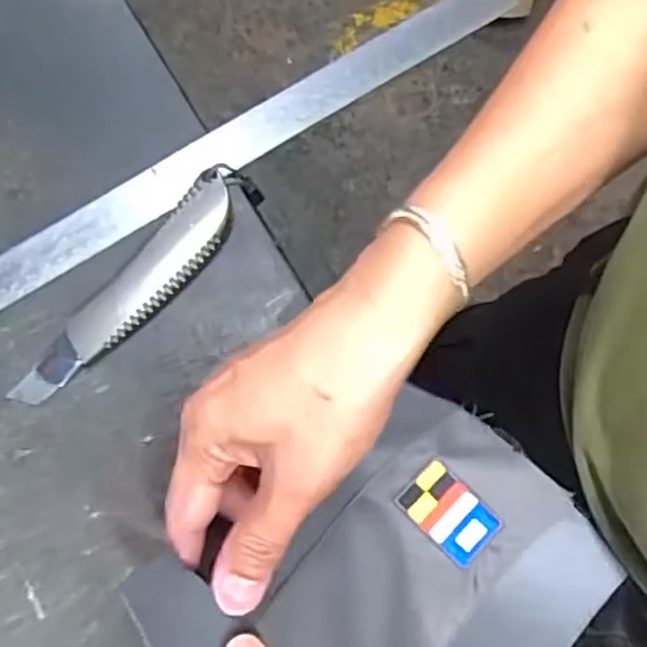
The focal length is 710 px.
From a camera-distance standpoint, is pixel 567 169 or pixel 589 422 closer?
pixel 567 169

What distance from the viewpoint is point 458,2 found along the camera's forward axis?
47.1 cm

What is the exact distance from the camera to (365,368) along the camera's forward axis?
10.44 inches

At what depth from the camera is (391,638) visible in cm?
33.2

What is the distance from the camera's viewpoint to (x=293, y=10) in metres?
1.560

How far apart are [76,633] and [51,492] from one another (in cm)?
7.3

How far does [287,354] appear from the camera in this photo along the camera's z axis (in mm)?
274

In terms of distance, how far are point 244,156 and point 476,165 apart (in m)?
0.206

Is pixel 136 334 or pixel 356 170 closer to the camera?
pixel 136 334

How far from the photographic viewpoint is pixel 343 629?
32.2 centimetres

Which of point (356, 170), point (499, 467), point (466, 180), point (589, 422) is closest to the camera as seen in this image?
point (466, 180)

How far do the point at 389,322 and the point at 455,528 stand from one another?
15.6 cm

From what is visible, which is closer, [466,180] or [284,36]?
[466,180]

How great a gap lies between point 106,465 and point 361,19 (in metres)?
1.401

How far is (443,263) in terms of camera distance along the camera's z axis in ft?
0.879

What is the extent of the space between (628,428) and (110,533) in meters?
0.262

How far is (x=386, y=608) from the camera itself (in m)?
0.340

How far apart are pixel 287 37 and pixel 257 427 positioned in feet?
4.753

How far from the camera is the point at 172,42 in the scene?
1.569m

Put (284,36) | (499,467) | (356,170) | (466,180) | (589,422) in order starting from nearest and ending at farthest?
(466,180) < (589,422) < (499,467) < (356,170) < (284,36)

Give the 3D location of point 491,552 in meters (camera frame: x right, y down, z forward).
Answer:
(0.087, 0.119, 0.369)

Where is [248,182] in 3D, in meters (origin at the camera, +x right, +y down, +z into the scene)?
(-0.046, -0.087, 0.440)

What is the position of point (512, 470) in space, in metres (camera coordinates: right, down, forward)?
(0.098, 0.076, 0.370)
